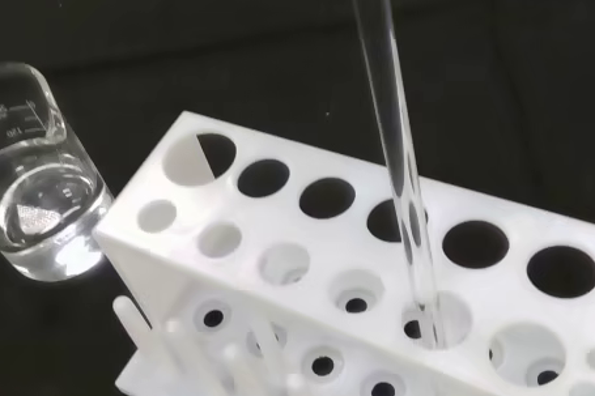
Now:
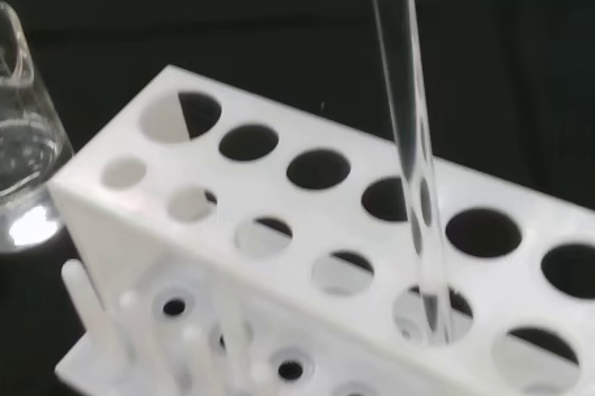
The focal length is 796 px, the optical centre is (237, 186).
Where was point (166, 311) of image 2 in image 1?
[206, 323]
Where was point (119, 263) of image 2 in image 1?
[161, 288]
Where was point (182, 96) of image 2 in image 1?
[200, 137]
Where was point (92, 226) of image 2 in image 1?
[134, 263]
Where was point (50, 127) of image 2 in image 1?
[83, 166]
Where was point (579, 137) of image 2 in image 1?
[564, 121]
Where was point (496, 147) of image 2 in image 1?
[488, 138]
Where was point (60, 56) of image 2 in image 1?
[79, 87]
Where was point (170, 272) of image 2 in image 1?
[206, 290]
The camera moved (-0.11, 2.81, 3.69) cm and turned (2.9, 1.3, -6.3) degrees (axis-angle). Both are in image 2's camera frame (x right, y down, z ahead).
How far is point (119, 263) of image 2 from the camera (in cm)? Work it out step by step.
In image 1: (161, 288)
Lens distortion: small
With the camera's turn undone = (161, 288) rotated by (-2.9, -1.3, 6.3) degrees = (129, 319)
Shift in y = 319 - 263 = 56 px
Pixels from centre = 319 - 186 = 133 px
Depth = (focal length × move down - pixels from centre × move ahead) / shift = (796 × 2.81 - 133 × 3.69) / 56 = (2236.76 - 490.77) / 56 = 1745.99 / 56 = 31.2 cm
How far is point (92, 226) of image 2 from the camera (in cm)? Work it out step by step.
In image 1: (134, 263)
Lens distortion: small
With the camera's turn undone = (134, 263) rotated by (-2.9, -1.3, 6.3) degrees = (105, 291)
Shift in y = 291 - 226 = 65 px
Pixels from centre = 291 - 186 = 105 px
Depth = (focal length × move down - pixels from centre × move ahead) / shift = (796 × 2.81 - 105 × 3.69) / 65 = (2236.76 - 387.45) / 65 = 1849.31 / 65 = 28.5 cm
